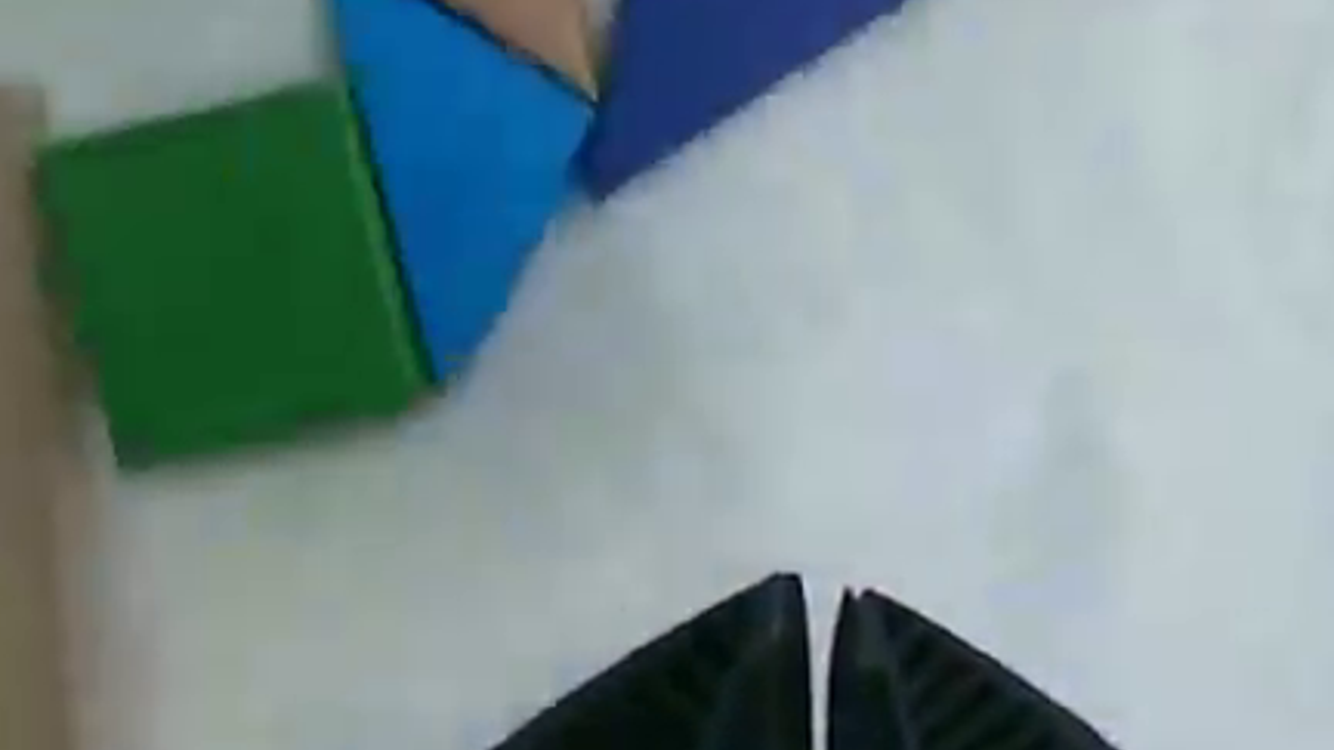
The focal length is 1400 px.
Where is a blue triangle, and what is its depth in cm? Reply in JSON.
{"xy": [470, 131], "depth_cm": 15.6}
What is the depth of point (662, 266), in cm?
16.2
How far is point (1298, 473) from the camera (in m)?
0.16
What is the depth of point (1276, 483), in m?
0.16
